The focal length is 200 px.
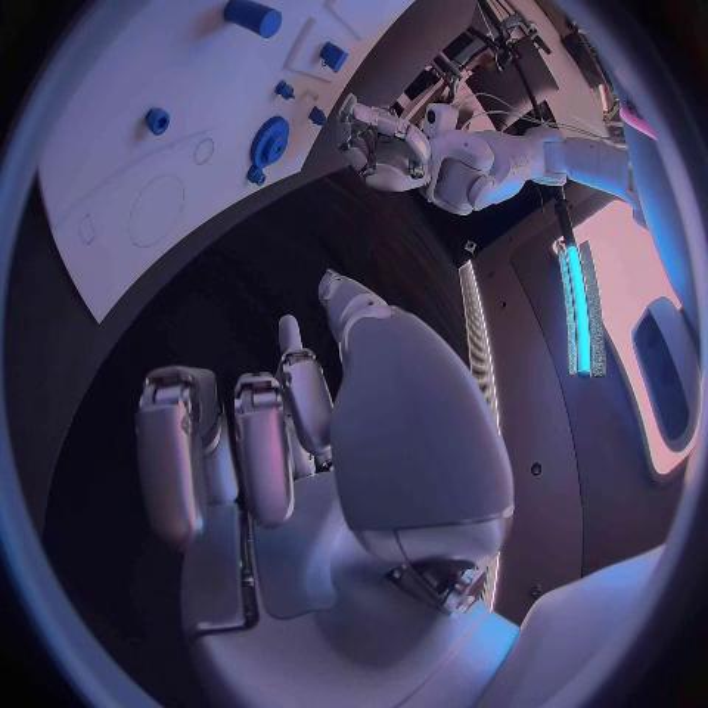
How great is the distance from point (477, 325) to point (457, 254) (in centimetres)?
130.8

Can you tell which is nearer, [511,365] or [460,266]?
[511,365]

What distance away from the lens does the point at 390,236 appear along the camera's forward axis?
4.319 feet

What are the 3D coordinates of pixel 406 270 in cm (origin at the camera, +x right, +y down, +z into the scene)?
(40.8, -46.5, 131.4)

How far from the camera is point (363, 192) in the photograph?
1286mm

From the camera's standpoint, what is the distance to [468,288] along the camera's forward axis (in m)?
2.291

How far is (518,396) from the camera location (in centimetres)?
116.7

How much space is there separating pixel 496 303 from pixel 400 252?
1.313 metres

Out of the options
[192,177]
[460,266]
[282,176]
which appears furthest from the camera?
[460,266]

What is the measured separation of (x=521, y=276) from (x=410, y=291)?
1497 mm

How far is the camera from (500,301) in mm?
1740

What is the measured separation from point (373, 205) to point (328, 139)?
113.4cm

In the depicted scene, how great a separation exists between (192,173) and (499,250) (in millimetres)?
3083

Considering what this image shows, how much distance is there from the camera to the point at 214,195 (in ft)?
0.599

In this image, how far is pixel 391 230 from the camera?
4.521ft

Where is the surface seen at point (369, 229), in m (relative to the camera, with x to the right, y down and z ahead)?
(0.134, -0.623, 1.152)

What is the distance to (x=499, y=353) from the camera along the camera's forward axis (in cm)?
149.9

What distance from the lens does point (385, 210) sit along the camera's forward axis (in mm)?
1446

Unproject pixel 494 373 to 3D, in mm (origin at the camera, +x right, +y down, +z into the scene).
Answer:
(1272, 140, 1450)

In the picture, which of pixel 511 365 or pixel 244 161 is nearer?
pixel 244 161

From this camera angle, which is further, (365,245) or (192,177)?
(365,245)

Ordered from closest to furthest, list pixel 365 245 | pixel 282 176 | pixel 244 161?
pixel 244 161 < pixel 282 176 < pixel 365 245

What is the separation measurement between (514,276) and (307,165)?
2.352 m
